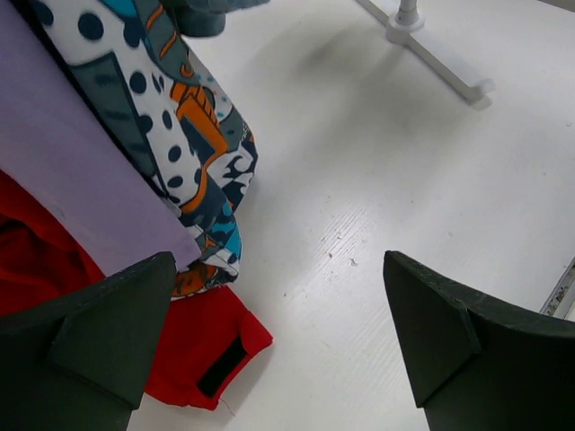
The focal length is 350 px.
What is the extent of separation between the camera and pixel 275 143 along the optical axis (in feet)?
1.661

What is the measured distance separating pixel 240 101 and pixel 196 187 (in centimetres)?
35.2

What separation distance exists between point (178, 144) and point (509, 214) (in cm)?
39.1

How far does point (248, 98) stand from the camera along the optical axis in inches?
21.81

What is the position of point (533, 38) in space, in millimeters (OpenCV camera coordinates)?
(380, -285, 544)

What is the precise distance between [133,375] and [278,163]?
0.401 meters

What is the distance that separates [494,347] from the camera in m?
0.070

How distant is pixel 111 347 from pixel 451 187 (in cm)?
43.6

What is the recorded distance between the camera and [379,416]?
13.40 inches

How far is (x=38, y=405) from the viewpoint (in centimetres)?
7.1

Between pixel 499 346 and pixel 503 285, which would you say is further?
pixel 503 285

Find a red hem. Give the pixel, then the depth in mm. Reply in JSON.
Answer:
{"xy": [193, 350], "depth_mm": 346}

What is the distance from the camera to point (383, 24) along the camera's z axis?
1.967 feet

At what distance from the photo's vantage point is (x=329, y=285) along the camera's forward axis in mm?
404

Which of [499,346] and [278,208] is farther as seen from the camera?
[278,208]

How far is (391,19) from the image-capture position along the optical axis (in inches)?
22.36

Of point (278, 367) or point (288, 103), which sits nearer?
point (278, 367)

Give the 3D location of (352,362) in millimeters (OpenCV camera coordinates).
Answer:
(65, 148, 365)
